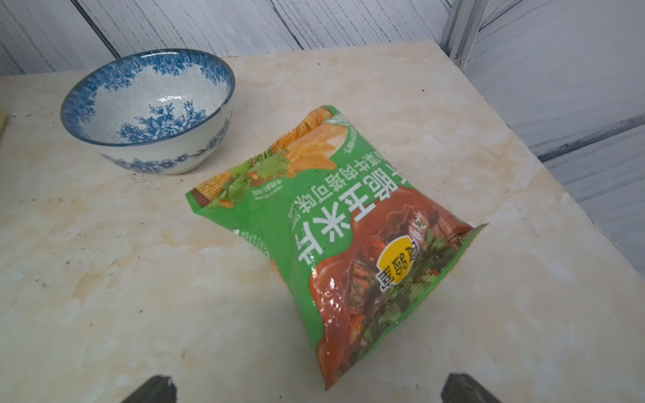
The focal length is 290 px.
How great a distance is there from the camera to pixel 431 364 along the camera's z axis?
15.0cm

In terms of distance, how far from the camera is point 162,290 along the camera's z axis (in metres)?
0.169

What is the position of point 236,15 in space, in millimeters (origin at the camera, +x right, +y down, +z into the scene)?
(-101, -203, 340)

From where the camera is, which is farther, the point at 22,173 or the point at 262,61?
the point at 262,61

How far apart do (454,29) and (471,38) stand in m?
0.025

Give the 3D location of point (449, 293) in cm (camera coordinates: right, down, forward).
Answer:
(7.7, 5.3, 17.5)

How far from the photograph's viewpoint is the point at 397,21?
0.378 m

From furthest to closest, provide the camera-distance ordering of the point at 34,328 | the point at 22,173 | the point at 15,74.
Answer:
the point at 15,74
the point at 22,173
the point at 34,328

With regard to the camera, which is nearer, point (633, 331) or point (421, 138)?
point (633, 331)

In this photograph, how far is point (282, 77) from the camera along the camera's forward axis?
32.6 centimetres

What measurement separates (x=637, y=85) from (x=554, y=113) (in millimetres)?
64

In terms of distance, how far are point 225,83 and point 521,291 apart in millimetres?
244

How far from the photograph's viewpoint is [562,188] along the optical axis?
23.1 cm

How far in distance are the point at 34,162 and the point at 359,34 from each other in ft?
1.205

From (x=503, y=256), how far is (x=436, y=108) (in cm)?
15.6

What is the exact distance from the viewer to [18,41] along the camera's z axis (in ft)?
1.038

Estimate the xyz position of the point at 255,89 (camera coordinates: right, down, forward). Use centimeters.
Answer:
(-7.3, -11.2, 31.0)

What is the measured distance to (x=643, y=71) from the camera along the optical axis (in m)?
0.240

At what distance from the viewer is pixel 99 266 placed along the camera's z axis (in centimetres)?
17.8

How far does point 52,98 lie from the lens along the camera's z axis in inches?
11.50

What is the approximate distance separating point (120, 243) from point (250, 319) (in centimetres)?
10.7

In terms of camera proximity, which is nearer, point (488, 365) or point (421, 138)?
point (488, 365)

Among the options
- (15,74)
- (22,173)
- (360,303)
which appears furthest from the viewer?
(15,74)
